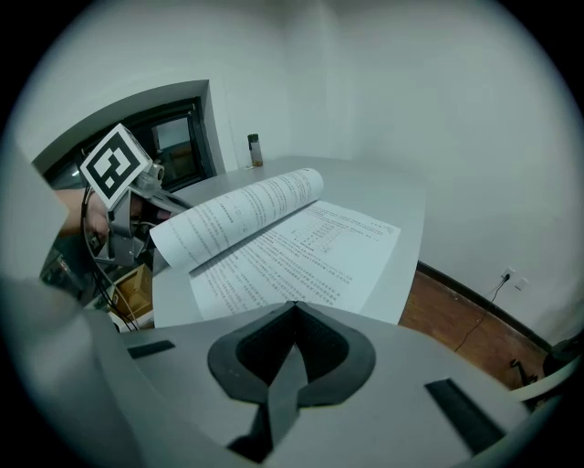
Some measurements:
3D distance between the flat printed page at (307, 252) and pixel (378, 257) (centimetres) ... 9.2
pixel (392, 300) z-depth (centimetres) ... 11.6
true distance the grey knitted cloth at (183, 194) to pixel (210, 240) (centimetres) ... Grey knitted cloth not visible.
